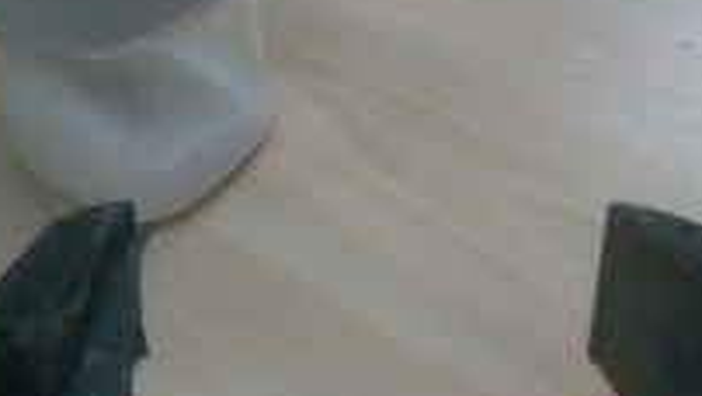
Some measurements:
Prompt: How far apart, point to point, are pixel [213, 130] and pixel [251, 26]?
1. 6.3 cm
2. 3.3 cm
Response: 2

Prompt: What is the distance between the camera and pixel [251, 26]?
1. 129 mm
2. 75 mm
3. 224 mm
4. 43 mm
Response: 3

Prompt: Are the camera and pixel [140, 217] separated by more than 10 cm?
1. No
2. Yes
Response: 2

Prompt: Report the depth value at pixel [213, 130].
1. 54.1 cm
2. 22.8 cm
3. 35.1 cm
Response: 2

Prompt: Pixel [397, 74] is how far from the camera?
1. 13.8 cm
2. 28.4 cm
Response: 2

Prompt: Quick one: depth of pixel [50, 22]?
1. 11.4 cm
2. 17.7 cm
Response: 2

